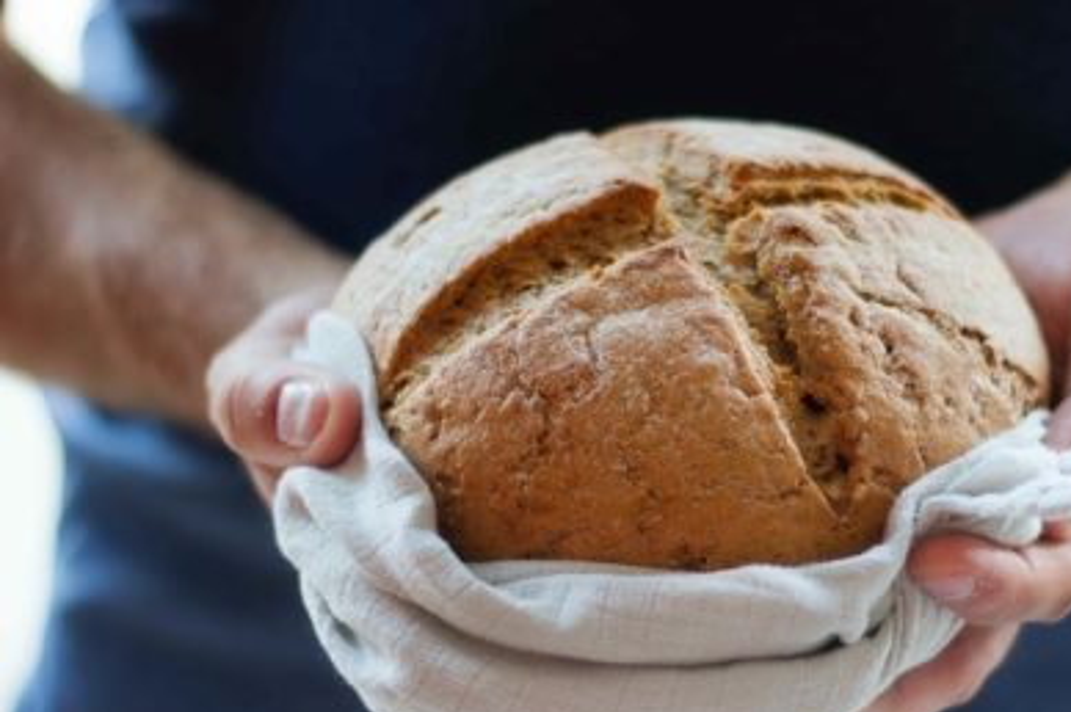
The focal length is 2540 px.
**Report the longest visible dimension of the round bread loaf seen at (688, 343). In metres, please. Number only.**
0.185

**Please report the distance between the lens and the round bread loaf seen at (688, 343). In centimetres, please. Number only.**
69.1

